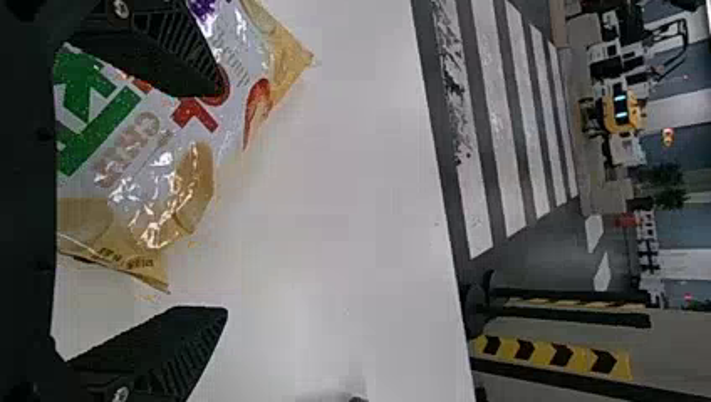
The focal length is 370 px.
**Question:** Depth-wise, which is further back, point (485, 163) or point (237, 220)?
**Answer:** Point (485, 163)

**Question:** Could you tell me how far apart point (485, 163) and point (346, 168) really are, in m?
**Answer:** 2.53m

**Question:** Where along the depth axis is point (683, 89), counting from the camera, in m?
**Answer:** 9.76m

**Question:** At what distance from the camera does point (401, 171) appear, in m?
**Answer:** 0.48m

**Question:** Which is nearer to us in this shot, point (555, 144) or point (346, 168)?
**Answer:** Point (346, 168)

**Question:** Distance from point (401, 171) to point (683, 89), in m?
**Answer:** 13.02m

